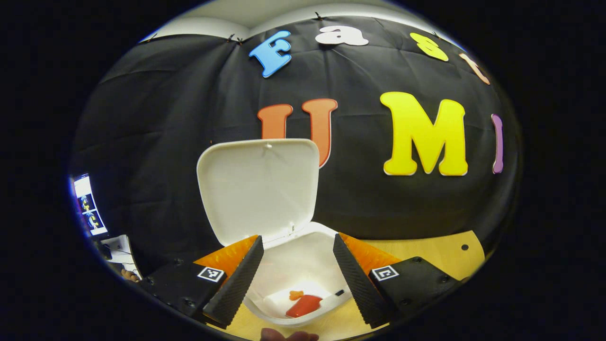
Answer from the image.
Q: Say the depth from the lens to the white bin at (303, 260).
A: Estimated at 28.4 cm.
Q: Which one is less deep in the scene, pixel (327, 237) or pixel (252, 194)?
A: Pixel (252, 194) is closest.
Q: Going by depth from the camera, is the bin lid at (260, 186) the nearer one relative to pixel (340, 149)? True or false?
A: true
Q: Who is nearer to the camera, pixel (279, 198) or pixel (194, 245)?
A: Pixel (279, 198) is in front.
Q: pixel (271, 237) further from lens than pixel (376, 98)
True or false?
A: false
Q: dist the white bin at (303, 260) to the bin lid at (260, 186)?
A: Just about 21.7 cm.
